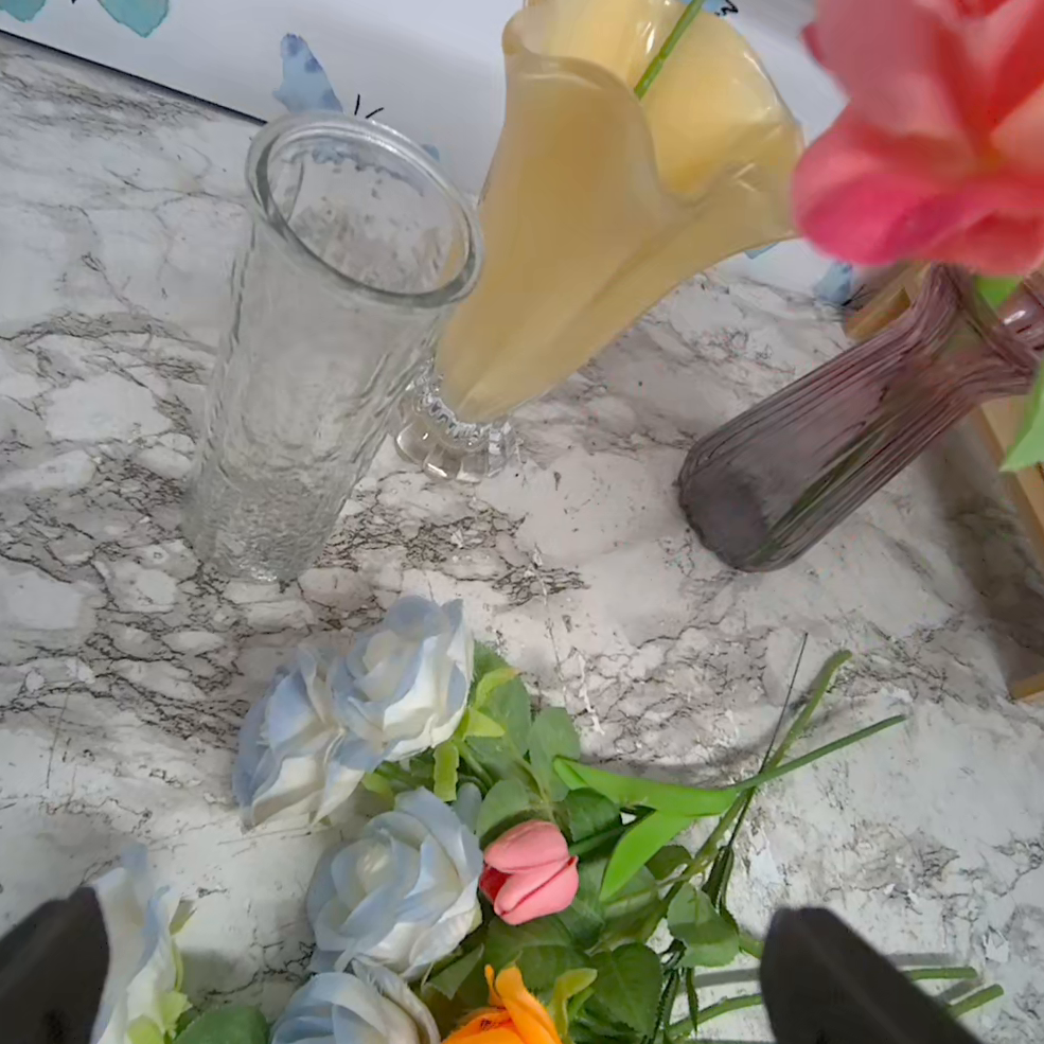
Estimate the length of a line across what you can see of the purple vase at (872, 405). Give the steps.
Real size: about 6.8 cm
Edges: (836, 357), (913, 459)
Size in pixels = sqrt((913 - 836)^2 + (459 - 357)^2) = 128 px
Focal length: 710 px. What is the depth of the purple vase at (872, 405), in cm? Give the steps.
Distance = focal length * real size / size in pixels = 710 * 6.8 / 128 = 37.7 cm
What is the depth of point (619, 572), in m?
0.462
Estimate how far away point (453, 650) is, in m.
0.298
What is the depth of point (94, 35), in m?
0.474
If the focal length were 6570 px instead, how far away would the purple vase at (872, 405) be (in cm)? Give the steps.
Distance = focal length * real size / size in pixels = 6570 * 6.8 / 128 = 349.0 cm
